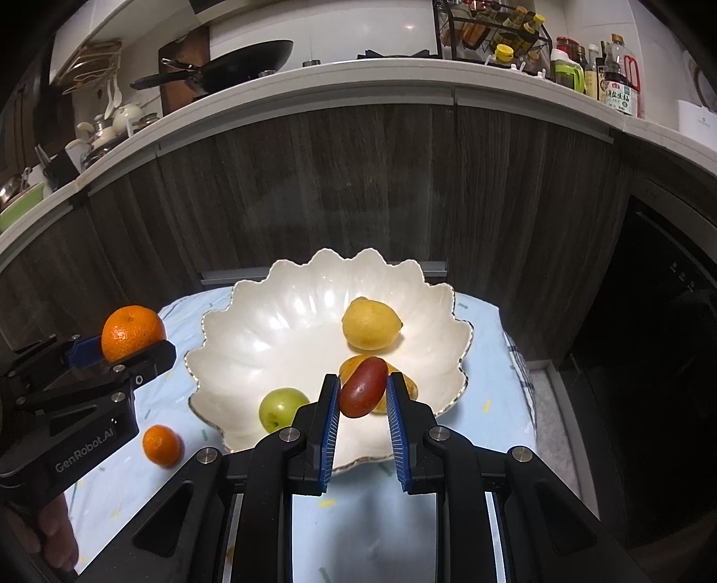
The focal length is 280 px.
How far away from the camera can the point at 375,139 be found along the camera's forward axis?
395 mm

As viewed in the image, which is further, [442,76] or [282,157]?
[282,157]

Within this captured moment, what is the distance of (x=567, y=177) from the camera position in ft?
1.239

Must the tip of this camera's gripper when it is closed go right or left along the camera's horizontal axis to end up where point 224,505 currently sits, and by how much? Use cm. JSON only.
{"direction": "left", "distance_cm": 3.7}

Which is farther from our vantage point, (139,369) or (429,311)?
(429,311)

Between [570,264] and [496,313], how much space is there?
368 mm

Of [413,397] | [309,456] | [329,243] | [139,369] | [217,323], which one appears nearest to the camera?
[309,456]

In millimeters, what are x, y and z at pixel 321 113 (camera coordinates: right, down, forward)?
(-66, -319, 367)

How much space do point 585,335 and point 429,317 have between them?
0.568m

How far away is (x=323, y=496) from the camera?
0.194 meters

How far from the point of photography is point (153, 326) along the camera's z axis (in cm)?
13.0

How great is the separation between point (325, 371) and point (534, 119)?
1.703 feet

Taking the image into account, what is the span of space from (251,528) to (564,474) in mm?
865

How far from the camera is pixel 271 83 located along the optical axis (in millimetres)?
313

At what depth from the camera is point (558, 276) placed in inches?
20.63

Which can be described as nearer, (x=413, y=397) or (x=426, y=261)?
(x=413, y=397)

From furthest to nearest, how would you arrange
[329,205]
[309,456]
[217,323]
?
1. [329,205]
2. [217,323]
3. [309,456]

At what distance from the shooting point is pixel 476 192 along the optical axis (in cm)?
43.6

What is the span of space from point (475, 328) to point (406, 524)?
232mm

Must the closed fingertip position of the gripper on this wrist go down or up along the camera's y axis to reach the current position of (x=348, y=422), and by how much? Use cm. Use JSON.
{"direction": "down", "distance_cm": 7.0}

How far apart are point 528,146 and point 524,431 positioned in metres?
0.449

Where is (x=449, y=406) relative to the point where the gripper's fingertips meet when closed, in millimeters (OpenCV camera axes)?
(63, 35, 59)

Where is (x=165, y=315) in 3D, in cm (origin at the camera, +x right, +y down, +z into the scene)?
(-34.2, 1.2, 39.3)

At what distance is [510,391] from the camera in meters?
0.244

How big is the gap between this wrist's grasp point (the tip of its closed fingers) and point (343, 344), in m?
0.194

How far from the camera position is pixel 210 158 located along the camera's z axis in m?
0.416

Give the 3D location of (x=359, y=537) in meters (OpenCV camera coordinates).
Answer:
(-0.002, 0.181, 0.164)
